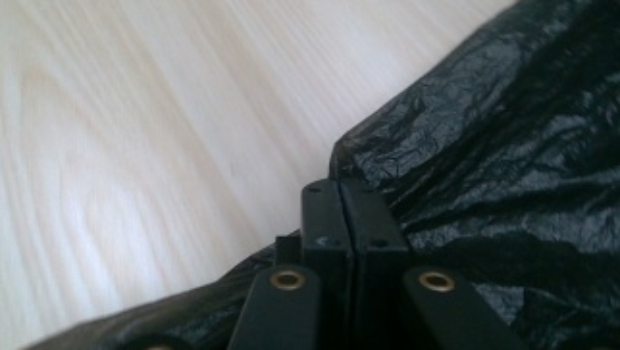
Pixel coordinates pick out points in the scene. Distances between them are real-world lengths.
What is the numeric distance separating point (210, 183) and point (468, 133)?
0.076 metres

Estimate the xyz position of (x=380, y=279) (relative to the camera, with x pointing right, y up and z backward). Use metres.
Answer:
(0.013, -0.019, -0.077)

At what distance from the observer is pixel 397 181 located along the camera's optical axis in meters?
0.109

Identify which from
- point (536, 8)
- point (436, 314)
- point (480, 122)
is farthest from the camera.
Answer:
point (536, 8)

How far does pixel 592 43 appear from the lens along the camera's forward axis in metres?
0.147

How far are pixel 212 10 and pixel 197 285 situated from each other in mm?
98

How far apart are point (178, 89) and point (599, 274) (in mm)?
127

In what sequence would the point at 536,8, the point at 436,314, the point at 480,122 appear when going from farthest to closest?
the point at 536,8 → the point at 480,122 → the point at 436,314

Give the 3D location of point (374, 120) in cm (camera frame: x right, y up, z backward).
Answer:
(1.9, 1.6, -12.2)

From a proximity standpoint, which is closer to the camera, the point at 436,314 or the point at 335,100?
the point at 436,314

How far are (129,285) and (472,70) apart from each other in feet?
0.394

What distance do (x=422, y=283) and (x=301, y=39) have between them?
0.337 ft

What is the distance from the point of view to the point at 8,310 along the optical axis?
10.5cm

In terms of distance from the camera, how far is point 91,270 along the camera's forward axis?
0.363 feet

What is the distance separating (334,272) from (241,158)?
0.060m

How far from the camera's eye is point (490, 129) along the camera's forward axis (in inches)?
4.80

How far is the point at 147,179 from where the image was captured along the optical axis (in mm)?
122

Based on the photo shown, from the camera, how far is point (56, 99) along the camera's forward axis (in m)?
0.131

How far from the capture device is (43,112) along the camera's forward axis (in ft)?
0.422

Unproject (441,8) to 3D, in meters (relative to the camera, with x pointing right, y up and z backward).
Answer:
(0.049, 0.062, -0.157)

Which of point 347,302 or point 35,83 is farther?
point 35,83

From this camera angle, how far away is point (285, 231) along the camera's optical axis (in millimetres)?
116
